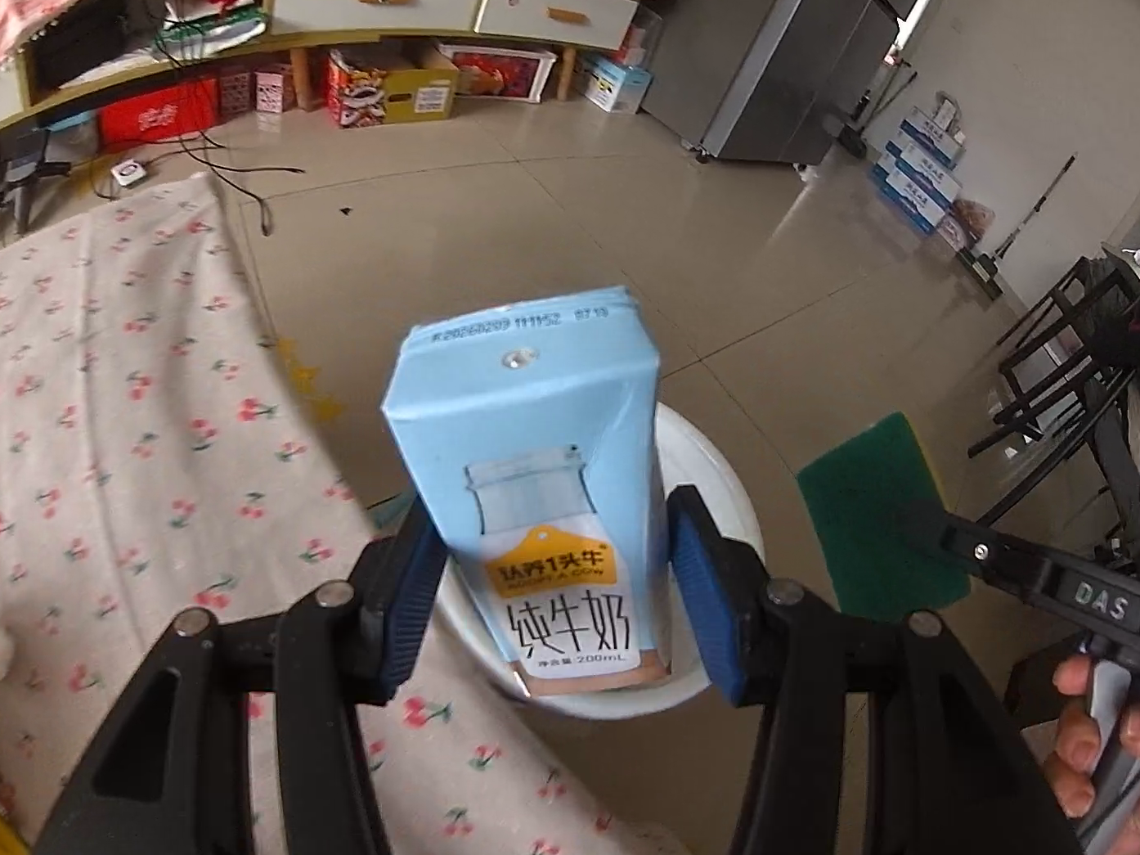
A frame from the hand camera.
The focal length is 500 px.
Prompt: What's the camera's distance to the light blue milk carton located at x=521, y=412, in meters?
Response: 0.081 meters

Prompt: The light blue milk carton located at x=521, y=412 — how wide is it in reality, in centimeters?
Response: 4.4 centimeters

